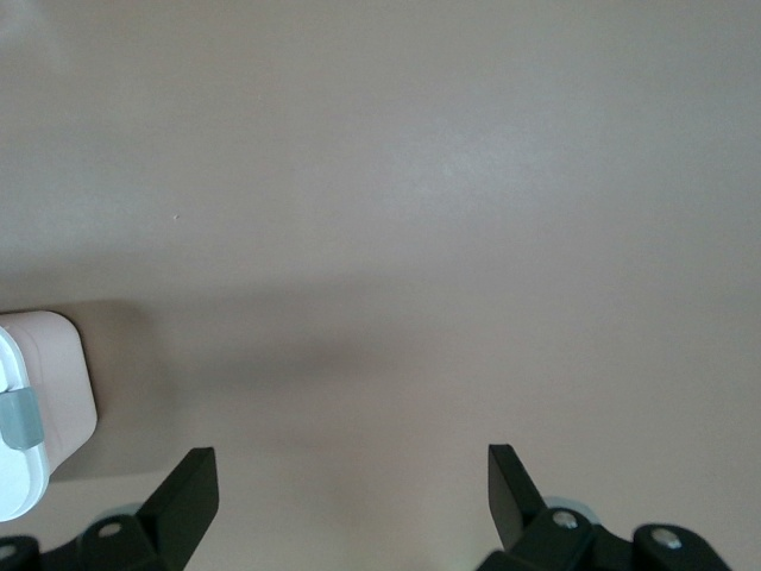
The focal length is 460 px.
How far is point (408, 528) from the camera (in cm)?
66.6
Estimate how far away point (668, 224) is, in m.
0.58
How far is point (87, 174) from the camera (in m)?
0.60
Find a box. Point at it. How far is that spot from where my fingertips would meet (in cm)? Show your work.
Where the fingertips would meet: pixel (353, 455), depth ≈ 16.4 cm
Box: pixel (48, 381), depth ≈ 53.5 cm
Forward = object depth - fingertip depth = 53.5 - 16.4 = 37.1 cm
Right of the fingertips ≈ -38.3 cm
Down from the fingertips ≈ 5.0 cm
Straight-line distance = sqrt(forward^2 + right^2 + down^2) = sqrt(37.1^2 + (-38.3)^2 + 5.0^2) = 53.6 cm
